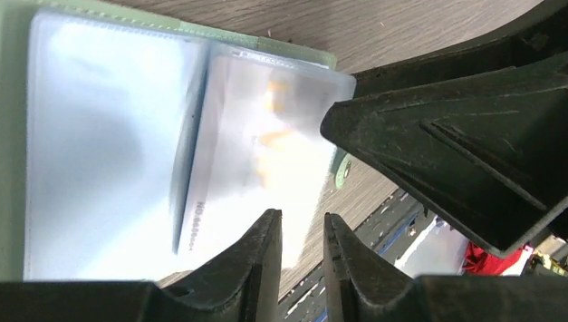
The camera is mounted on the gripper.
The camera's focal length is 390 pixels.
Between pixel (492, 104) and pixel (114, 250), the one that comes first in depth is pixel (492, 104).
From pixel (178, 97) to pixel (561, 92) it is 0.125 m.
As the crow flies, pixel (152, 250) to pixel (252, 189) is 0.050 m.
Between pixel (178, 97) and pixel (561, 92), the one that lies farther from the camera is pixel (178, 97).
